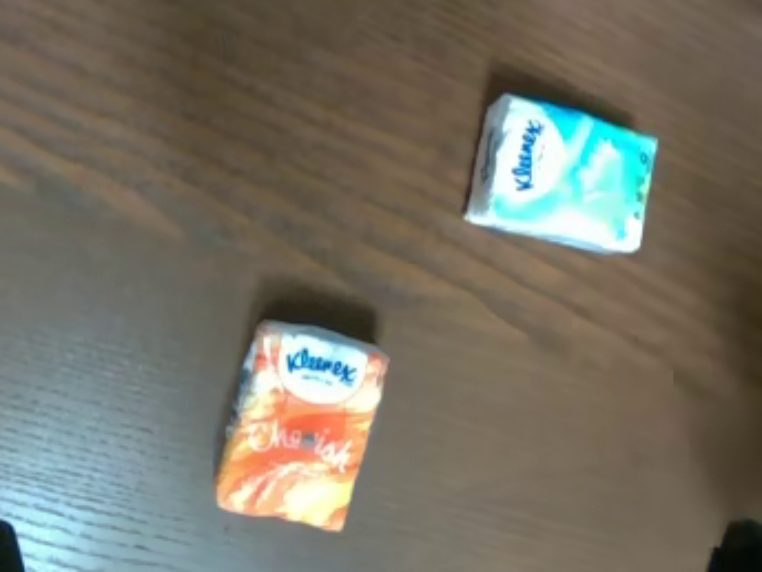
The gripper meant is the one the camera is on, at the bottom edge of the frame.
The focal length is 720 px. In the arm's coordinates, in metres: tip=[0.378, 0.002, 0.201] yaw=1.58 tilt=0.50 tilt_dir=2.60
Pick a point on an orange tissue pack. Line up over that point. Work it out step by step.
Orange tissue pack: at (300, 424)
Going straight down, the gripper lands at: (217, 371)
Gap right in the picture ≈ 0.029 m
Gap up in the picture ≈ -0.018 m
Picture right, in the arm's axes = (cos(yaw), sin(yaw)) = (cos(1.58), sin(1.58)) = (-0.009, 1.000)
Picture up, in the arm's axes = (-sin(yaw), cos(yaw)) = (-1.000, -0.009)
Move = gap right × picture right + gap up × picture up = 0.029 × (-0.009, 1.000) + (-0.018) × (-1.000, -0.009) = (0.018, 0.029) m
Goal = tip + move = (0.378, 0.002) + (0.018, 0.029) = (0.396, 0.031) m
Distance to move = √(0.018² + 0.029²) = 0.034 m
Lined up already (within 0.02 m)? 0.034 ≥ 0.02, so no
